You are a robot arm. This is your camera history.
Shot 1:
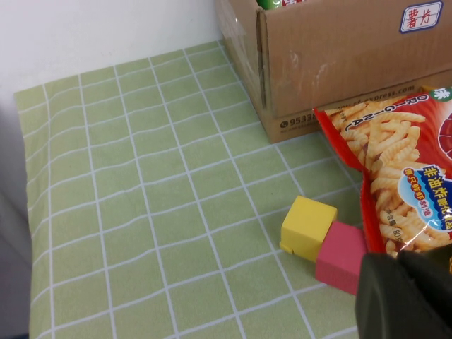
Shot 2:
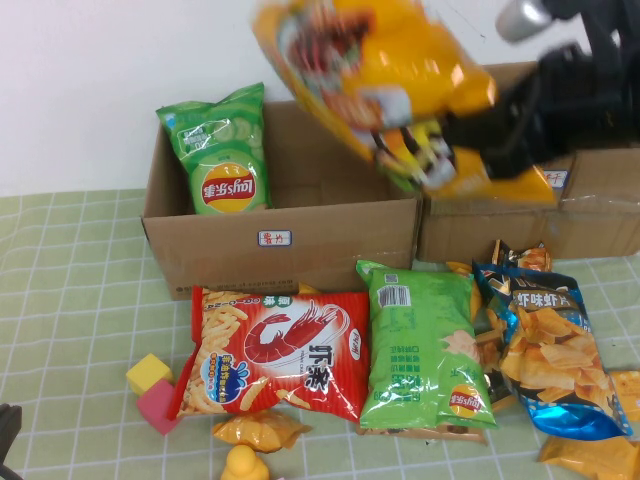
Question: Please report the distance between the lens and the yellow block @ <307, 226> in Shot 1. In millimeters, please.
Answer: That's 344 mm.

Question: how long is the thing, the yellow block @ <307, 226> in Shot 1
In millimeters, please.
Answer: It comes to about 49 mm.

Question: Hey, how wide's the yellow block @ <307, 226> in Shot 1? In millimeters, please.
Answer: 35 mm

